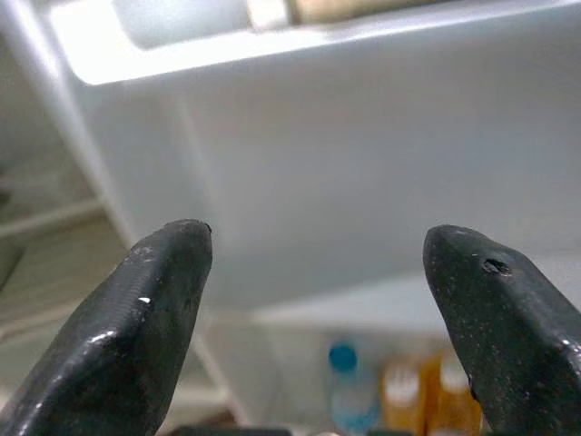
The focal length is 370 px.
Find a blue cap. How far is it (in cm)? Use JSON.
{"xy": [341, 353], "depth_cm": 41.9}
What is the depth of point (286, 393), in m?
0.485
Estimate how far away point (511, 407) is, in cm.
6.5
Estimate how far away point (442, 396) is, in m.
0.426
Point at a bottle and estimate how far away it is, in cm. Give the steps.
Position in the image: (354, 401)
Opposite edges: (329, 389), (375, 388)
Span in the image = sqrt((375 - 329)^2 + (389 - 388)^2) = 46 px
Real span ≈ 6.0 cm
Distance from the camera = focal length * real span / span in the image = 370 * 6.0 / 46 = 48.3 cm
